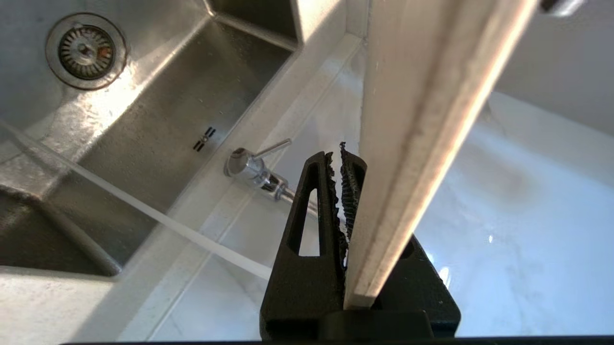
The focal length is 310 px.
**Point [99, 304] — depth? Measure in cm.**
45.1cm

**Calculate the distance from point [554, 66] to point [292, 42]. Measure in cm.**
51.2cm

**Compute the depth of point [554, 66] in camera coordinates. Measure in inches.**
23.2in

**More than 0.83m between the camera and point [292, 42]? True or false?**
False

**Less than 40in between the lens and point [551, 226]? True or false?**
True

